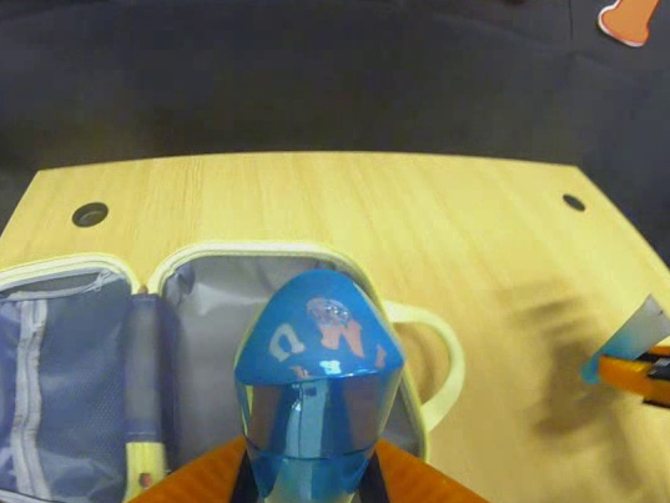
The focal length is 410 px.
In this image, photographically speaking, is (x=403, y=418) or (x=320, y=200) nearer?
(x=403, y=418)

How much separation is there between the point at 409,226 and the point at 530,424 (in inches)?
13.32

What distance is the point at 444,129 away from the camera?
25.01 inches

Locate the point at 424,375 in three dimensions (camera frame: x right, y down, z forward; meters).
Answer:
(0.093, 0.141, 0.380)

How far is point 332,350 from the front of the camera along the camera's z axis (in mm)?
82

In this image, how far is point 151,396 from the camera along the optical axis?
263mm

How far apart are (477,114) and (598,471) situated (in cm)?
62.2

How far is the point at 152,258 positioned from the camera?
1.491 feet

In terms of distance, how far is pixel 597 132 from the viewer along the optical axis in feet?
2.32

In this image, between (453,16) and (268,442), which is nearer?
(268,442)

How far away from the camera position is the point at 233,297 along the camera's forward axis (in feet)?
1.34

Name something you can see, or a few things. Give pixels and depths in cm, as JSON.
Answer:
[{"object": "small yellow tube", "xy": [147, 459], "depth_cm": 22.6}, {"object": "suitcase", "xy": [64, 385], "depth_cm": 27.9}, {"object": "wooden table", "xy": [388, 222], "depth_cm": 55.8}, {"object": "blue bottle", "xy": [317, 385], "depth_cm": 7.8}]

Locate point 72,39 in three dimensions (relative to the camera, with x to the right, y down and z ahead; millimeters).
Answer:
(-326, -315, 359)

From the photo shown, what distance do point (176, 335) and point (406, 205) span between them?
0.39 metres

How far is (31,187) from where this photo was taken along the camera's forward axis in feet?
1.73

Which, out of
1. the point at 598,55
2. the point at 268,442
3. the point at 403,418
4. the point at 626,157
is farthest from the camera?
the point at 626,157

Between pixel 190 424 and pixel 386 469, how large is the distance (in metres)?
0.25

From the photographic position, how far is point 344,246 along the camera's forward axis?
0.51 m
